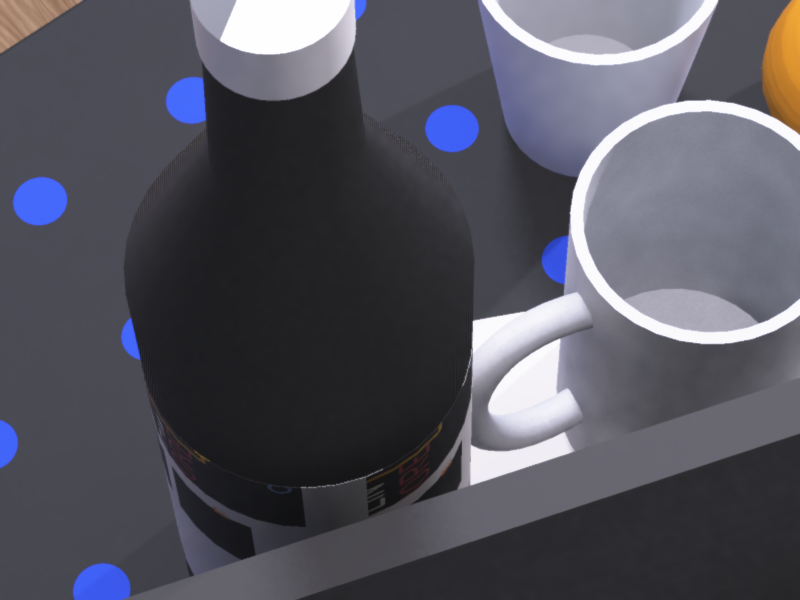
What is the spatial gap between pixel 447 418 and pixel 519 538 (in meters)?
0.04

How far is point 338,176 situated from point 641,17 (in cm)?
29.7

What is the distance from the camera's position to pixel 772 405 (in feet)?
2.11

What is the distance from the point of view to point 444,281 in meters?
0.63

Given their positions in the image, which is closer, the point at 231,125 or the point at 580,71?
the point at 231,125

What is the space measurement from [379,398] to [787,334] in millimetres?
143

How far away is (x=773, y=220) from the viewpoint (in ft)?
2.56

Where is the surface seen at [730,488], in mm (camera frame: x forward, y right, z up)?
(656, 73, -42)

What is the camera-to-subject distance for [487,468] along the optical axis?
0.82 meters

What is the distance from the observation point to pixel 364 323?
611 millimetres

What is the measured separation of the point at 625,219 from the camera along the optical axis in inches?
31.07

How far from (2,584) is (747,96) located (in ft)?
0.85

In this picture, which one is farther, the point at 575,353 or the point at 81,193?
the point at 81,193

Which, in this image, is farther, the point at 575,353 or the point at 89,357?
the point at 89,357

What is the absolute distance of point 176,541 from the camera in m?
0.81

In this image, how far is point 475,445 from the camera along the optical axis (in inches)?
30.69

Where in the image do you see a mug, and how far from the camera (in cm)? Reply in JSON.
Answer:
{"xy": [678, 259], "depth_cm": 82.2}

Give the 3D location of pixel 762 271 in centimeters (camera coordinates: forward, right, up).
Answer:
(80.8, 9.9, 0.8)
